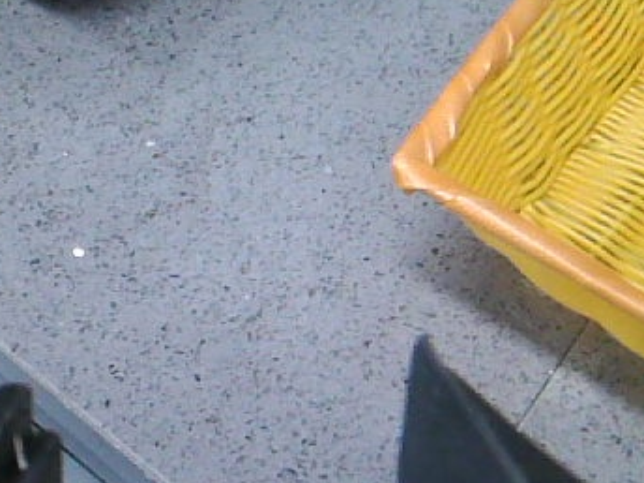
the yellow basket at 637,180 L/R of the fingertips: right
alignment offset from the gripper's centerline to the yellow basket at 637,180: right: 169 mm; down: 56 mm
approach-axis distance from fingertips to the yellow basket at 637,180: 255 mm
